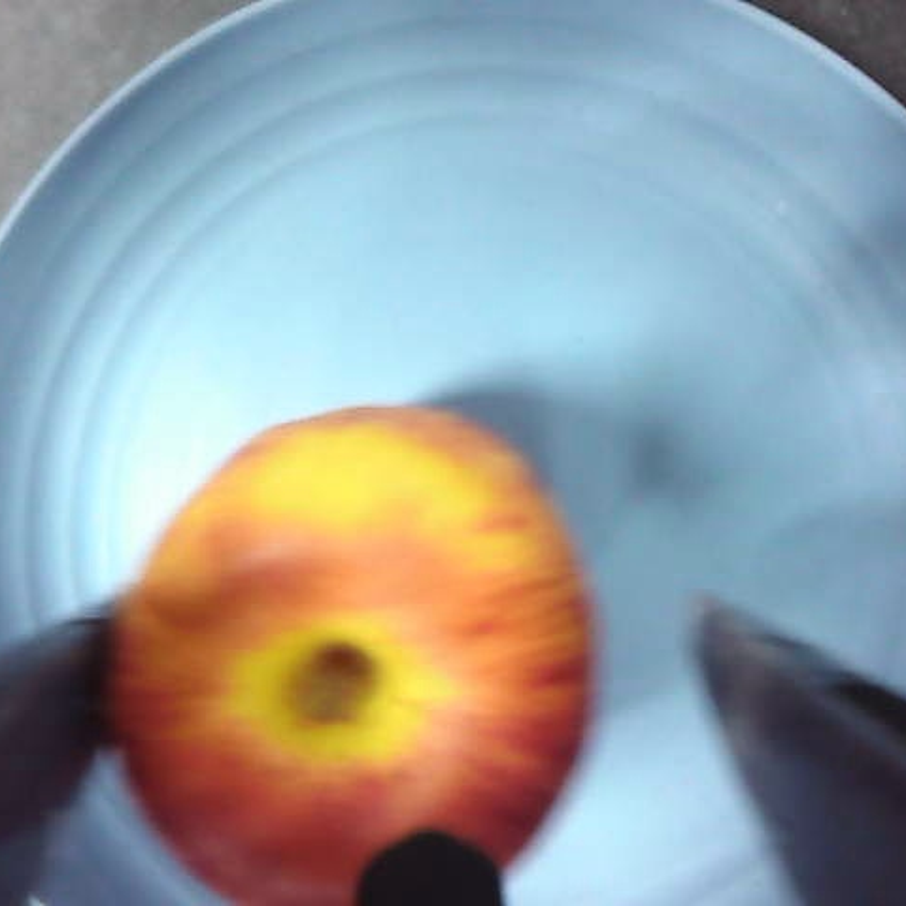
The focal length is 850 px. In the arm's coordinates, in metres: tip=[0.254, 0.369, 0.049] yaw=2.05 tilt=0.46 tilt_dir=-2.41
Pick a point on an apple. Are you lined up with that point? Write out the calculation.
Apple: at (355, 738)
Going straight down, the gripper lands at: (416, 614)
Offset right in the image ≈ -0.003 m
Offset up in the image ≈ -0.011 m
Image right, in the arm's axes = (cos(yaw), sin(yaw)) = (cos(2.05), sin(2.05)) = (-0.461, 0.887)
Image up, in the arm's axes = (-sin(yaw), cos(yaw)) = (-0.887, -0.461)
Move = offset right · image right + offset up · image up = -0.003 · (-0.461, 0.887) + (-0.011) · (-0.887, -0.461) = (0.011, 0.002) m
Target = tip + move = (0.254, 0.369) + (0.011, 0.002) = (0.265, 0.371) m
Distance to move = √(0.011² + 0.002²) = 0.011 m
Lined up (within 0.02 m)? 0.011 < 0.02, so yes
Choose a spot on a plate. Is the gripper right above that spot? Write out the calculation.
Plate: at (459, 248)
Going straight down, the gripper lands at: (416, 614)
Offset right in the image ≈ 0.004 m
Offset up in the image ≈ 0.067 m
Image right, in the arm's axes = (cos(yaw), sin(yaw)) = (cos(2.05), sin(2.05)) = (-0.461, 0.887)
Image up, in the arm's axes = (-sin(yaw), cos(yaw)) = (-0.887, -0.461)
Move = offset right · image right + offset up · image up = 0.004 · (-0.461, 0.887) + 0.067 · (-0.887, -0.461) = (-0.061, -0.027) m
Target = tip + move = (0.254, 0.369) + (-0.061, -0.027) = (0.193, 0.342) m
Distance to move = √((-0.061)² + (-0.027)²) = 0.067 m
Lined up (within 0.02 m)? 0.067 ≥ 0.02, so no
